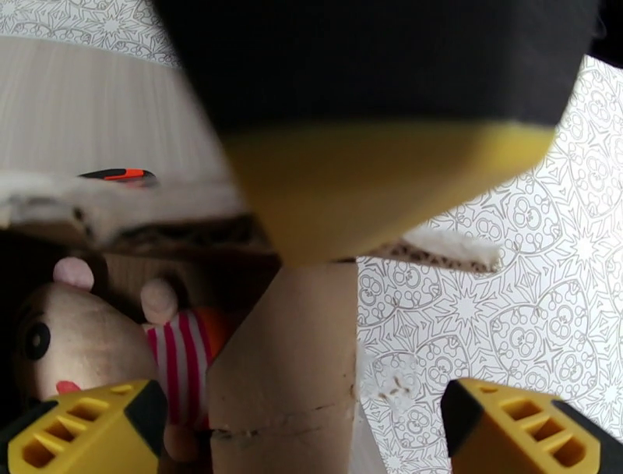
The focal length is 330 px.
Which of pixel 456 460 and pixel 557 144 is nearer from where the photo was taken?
pixel 456 460

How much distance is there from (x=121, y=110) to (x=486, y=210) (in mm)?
528

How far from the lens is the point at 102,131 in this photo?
32.9 cm

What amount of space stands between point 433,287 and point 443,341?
0.284ft

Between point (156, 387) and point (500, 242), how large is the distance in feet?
1.47

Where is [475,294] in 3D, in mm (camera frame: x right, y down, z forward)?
(241, 79, 422)

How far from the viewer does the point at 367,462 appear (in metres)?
0.43

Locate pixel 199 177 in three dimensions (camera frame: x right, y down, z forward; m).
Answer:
(-0.152, -0.087, 0.439)

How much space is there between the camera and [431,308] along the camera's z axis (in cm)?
45.9

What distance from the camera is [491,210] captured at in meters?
0.41

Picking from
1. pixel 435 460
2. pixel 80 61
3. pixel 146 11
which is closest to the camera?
pixel 80 61

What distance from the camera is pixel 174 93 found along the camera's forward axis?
1.515 ft

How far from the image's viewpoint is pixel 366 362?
517 mm

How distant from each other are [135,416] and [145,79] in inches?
19.95

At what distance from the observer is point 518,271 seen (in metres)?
0.39

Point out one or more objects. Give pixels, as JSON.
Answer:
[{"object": "striped plush doll", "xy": [85, 343]}]

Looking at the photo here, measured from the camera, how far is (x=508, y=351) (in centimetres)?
38.9

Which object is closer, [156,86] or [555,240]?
[555,240]
